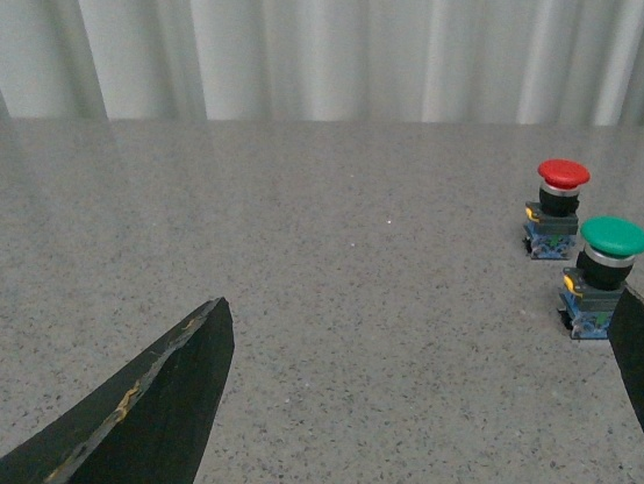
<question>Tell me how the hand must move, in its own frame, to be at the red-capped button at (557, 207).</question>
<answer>Right by 5.3 inches, then down by 4.2 inches, then forward by 9.3 inches.</answer>
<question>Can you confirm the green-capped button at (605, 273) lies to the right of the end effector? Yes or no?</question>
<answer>Yes.</answer>
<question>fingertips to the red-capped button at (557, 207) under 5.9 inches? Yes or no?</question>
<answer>No.</answer>
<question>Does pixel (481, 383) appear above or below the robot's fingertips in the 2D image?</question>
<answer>Below.</answer>
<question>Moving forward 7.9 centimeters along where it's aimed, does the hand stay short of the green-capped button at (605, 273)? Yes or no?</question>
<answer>Yes.</answer>
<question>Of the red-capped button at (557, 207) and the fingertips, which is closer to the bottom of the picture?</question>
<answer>The fingertips.</answer>
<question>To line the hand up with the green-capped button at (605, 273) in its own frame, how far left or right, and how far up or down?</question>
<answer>Right by 5.2 inches, then down by 4.0 inches.</answer>
